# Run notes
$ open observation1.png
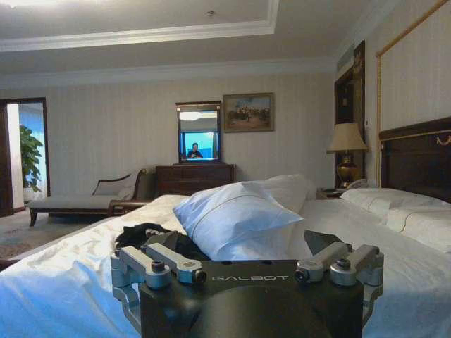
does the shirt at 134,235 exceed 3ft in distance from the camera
Yes

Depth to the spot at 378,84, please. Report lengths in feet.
8.8

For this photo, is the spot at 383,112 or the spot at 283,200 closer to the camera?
spot at 283,200

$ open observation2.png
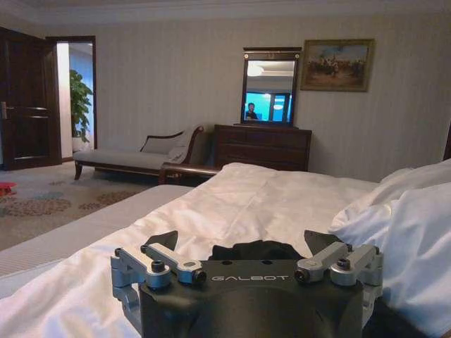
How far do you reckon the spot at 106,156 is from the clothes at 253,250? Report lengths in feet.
11.3

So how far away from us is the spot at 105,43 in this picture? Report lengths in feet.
13.1

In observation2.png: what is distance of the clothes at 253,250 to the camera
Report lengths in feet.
1.6

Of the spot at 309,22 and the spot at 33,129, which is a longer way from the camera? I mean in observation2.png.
spot at 33,129

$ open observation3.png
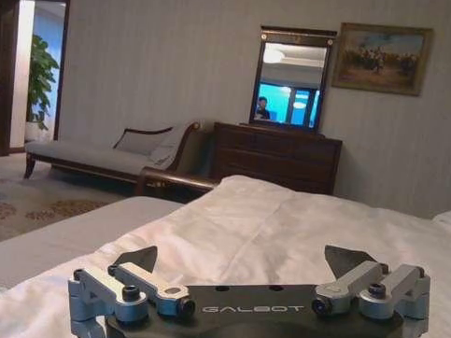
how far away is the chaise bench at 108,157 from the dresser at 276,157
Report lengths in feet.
5.1

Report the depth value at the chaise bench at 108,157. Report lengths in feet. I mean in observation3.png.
11.3

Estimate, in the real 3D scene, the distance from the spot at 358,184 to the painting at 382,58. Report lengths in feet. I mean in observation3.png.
3.9

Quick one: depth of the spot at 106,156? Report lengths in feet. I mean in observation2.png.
11.6

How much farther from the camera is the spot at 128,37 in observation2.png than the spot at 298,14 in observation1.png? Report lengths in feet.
3.3

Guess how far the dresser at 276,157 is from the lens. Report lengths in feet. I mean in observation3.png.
10.5

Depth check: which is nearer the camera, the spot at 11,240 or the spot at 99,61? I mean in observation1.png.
spot at 11,240

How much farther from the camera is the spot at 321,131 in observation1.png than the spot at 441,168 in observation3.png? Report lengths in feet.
2.9

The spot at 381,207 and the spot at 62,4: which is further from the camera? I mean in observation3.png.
spot at 62,4

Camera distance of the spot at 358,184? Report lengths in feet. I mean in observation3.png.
11.5

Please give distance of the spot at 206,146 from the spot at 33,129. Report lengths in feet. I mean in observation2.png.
8.8

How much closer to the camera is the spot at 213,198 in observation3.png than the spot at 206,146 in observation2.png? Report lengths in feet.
7.1

